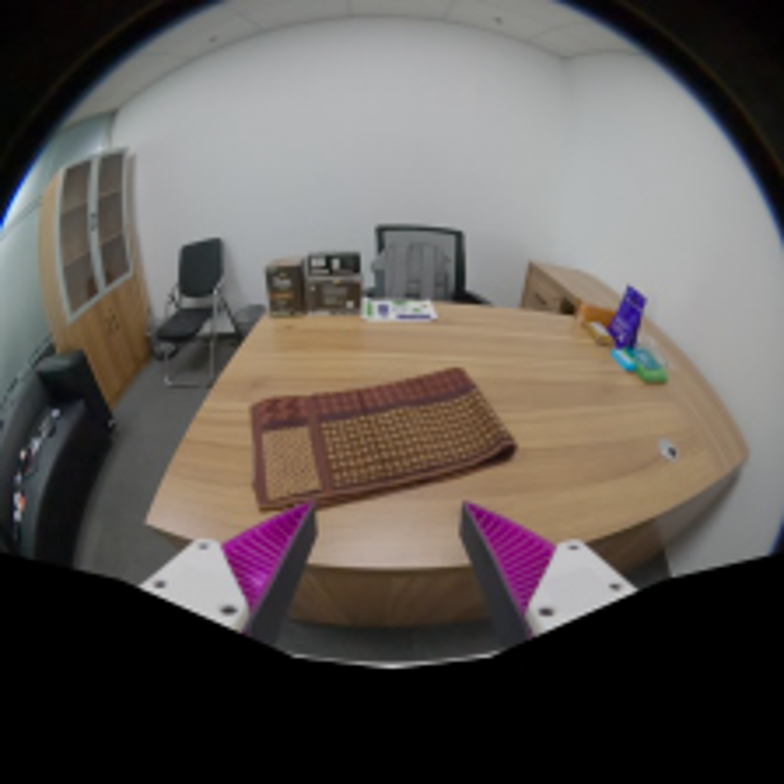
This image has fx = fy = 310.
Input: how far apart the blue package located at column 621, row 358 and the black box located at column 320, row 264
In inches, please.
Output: 33.1 in.
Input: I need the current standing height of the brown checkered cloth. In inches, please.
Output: 1.1 in.
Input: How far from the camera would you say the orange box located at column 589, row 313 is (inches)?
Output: 32.0 in.
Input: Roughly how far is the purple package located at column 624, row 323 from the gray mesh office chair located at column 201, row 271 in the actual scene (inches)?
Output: 88.5 in.
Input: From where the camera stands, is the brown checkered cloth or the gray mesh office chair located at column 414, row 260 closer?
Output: The brown checkered cloth.
